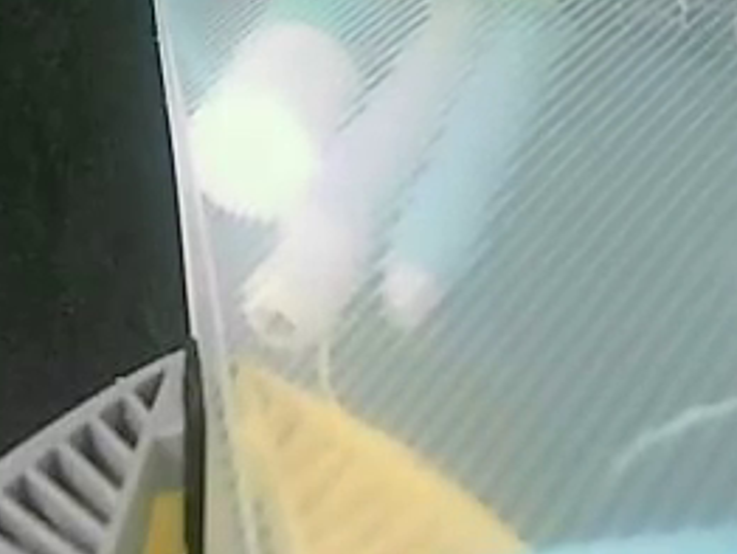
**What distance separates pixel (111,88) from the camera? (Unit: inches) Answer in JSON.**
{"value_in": 9.7}

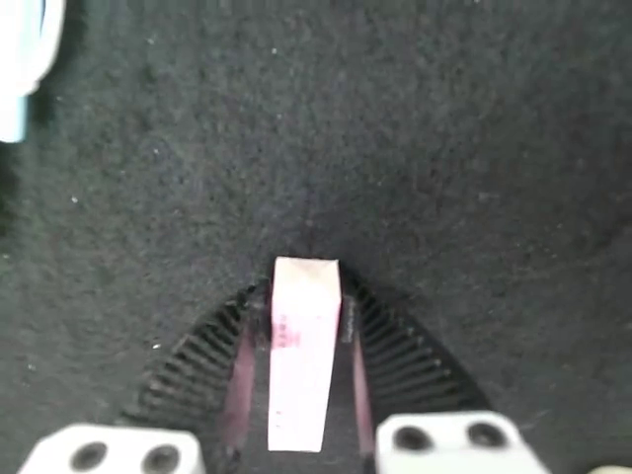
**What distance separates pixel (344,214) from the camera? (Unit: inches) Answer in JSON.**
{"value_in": 4.2}

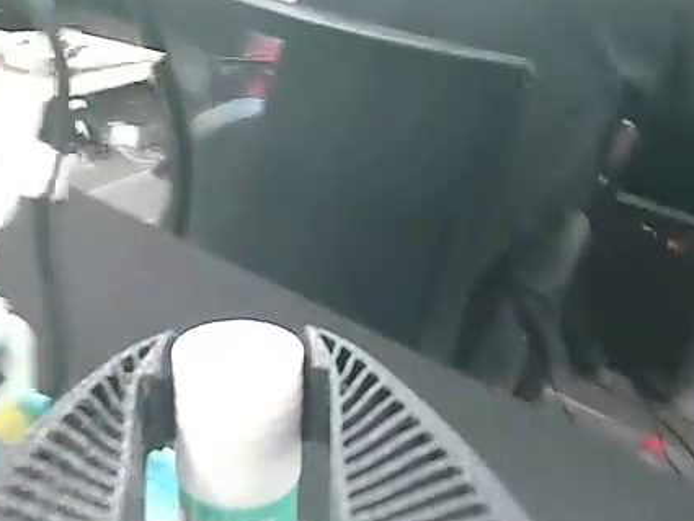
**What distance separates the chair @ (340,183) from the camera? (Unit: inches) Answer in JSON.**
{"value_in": 28.1}

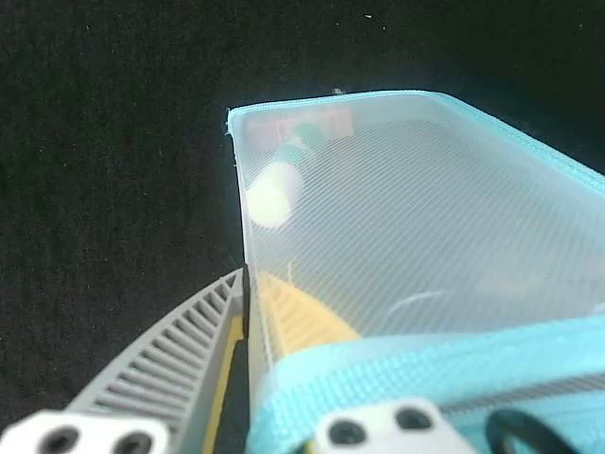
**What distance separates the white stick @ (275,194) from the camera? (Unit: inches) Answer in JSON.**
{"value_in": 8.7}

